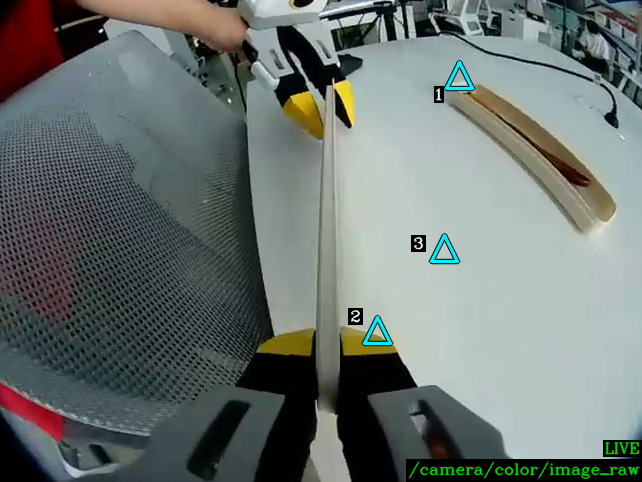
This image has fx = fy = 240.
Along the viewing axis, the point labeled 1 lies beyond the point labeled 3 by 13.5 centimetres.
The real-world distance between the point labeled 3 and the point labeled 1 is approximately 34.3 centimetres.
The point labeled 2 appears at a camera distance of 13.7 centimetres.
